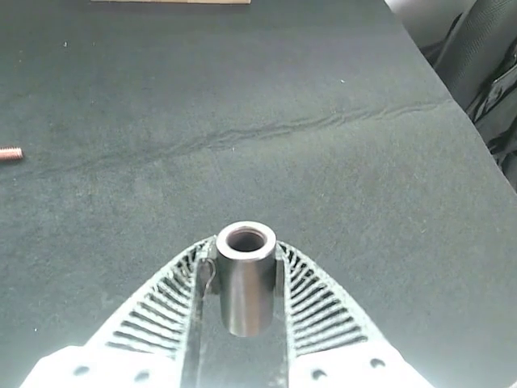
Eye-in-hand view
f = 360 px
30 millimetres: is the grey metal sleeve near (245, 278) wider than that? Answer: no
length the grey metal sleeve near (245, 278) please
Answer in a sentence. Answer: Measured along its longest side, the grey metal sleeve near (245, 278) is about 43 millimetres.
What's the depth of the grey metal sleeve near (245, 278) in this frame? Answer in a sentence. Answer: The grey metal sleeve near (245, 278) lies at roughly 122 millimetres from the camera.
